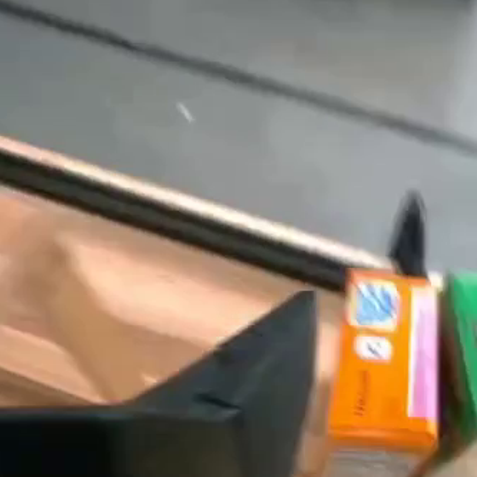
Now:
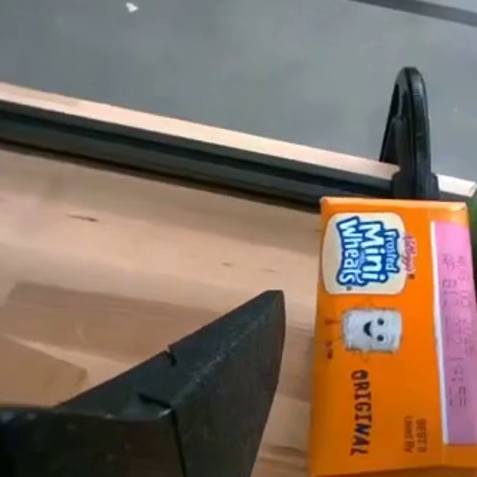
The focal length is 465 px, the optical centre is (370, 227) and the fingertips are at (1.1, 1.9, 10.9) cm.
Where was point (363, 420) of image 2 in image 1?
[361, 397]
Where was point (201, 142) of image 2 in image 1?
[250, 229]
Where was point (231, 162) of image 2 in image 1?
[271, 246]
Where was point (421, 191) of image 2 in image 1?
[413, 275]
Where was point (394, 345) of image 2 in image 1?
[385, 359]
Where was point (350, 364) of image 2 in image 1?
[358, 366]
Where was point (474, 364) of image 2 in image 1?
[432, 375]
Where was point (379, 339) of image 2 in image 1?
[377, 354]
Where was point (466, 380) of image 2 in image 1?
[426, 382]
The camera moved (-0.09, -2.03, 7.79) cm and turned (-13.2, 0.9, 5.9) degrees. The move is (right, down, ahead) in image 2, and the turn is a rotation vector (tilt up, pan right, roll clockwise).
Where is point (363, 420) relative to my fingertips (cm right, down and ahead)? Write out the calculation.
Same point in image 1: (361, 397)
Lens distortion: small
Corrected for the turn = (361, 397) rotated by (13.2, -0.9, -5.9) degrees = (366, 284)
Shift in y = 284 - 420 = -136 px
Pixels from centre = 284 - 227 = 57 px
Depth = (focal length × move down - pixels from centre × move ahead) / shift = (465 × (-2.03) - 57 × 7.79) / (-136) = (-943.95 - 444.03) / (-136) = -1387.98 / (-136) = 10.2 cm
Right of the camera = (x - centre x) × depth / focal length = (363 - 370) × 10.2 / 465 = -0.2 cm
Down from the camera = (y - centre y) × depth / focal length = (420 - 227) × 10.2 / 465 = 4.2 cm
Offset = (right, down, depth) - fingertips = (-0.2, 4.2, 10.2) - (1.1, 1.9, 10.9) = (-1.3, 2.3, -0.7) cm
Would closing now pinch that exact spot? no
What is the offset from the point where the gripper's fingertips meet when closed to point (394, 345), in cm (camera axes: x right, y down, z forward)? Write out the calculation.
Same point in image 1: (385, 359)
Lens distortion: small
Corrected for the turn = (385, 359) rotated by (13.2, -0.9, -5.9) degrees = (385, 247)
Shift in y = 247 - 345 = -98 px
Pixels from centre = 247 - 227 = 20 px
Depth = (focal length × move down - pixels from centre × move ahead) / shift = (465 × (-2.03) - 20 × 7.79) / (-98) = (-943.95 - 155.8) / (-98) = -1099.75 / (-98) = 11.2 cm
Right of the camera = (x - centre x) × depth / focal length = (394 - 370) × 11.2 / 465 = 0.6 cm
Down from the camera = (y - centre y) × depth / focal length = (345 - 227) × 11.2 / 465 = 2.8 cm
Offset = (right, down, depth) - fingertips = (0.6, 2.8, 11.2) - (1.1, 1.9, 10.9) = (-0.5, 0.9, 0.3) cm
Would closing now pinch that exact spot? maybe
